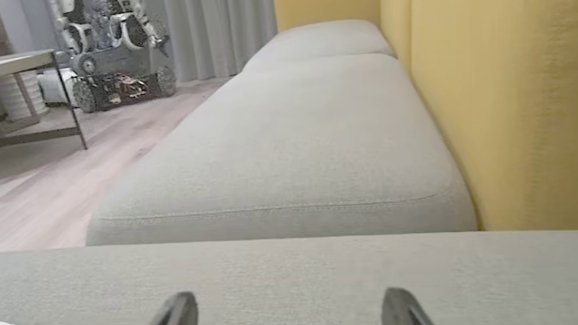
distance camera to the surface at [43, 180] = 6.5 ft.
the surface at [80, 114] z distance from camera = 10.8 ft.
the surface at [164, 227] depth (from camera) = 2.1 ft.
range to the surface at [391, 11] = 6.6 ft.
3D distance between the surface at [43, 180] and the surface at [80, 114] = 4.6 ft.
